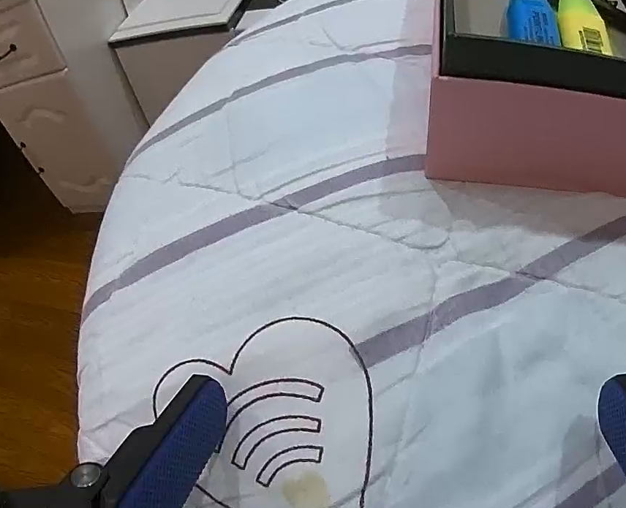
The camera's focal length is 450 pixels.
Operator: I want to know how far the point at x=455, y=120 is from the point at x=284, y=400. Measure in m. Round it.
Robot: It's about 0.10 m.
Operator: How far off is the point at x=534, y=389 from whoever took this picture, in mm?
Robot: The camera is 112 mm from the point at x=534, y=389.
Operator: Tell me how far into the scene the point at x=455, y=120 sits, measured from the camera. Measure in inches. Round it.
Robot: 5 in, roughly.
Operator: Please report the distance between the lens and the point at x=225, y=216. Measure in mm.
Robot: I'd estimate 159 mm.
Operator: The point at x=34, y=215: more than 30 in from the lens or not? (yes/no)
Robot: Yes
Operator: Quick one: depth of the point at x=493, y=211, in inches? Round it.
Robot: The depth is 6 in.
